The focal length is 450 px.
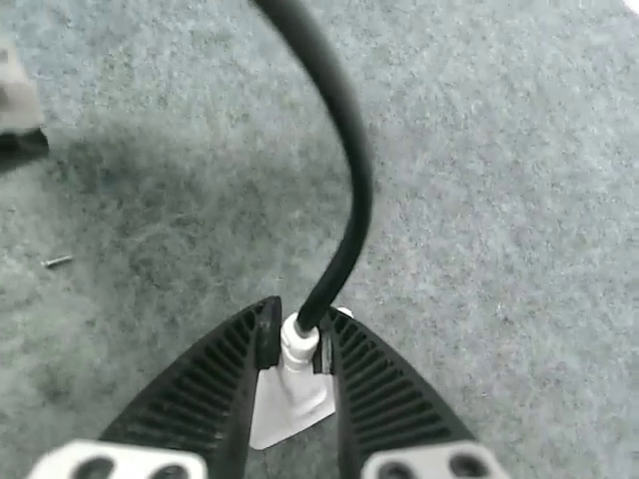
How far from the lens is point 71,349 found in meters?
0.170

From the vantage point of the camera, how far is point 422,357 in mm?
195

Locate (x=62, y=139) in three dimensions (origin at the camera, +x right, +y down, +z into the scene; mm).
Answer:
(-111, -42, 200)

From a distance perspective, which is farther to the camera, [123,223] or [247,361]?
[123,223]

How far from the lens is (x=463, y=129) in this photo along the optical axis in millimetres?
245

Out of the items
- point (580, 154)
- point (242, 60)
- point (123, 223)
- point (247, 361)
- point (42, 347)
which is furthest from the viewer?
point (580, 154)

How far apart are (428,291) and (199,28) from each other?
17.0cm

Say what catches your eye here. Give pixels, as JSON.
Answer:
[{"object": "small white two-prong plug", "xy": [291, 392]}]

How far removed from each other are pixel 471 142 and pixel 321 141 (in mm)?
83

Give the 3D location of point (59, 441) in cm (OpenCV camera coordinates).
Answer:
(-8.8, 7.1, 15.6)

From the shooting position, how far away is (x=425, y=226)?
0.218m

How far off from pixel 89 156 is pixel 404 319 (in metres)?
0.156

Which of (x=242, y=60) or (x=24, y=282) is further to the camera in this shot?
(x=242, y=60)

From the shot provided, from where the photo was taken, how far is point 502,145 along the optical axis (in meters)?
0.248

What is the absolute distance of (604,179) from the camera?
0.260 meters

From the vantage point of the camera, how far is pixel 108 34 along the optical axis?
0.217 meters

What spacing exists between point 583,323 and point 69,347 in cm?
23.0

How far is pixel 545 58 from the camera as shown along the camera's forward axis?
280mm
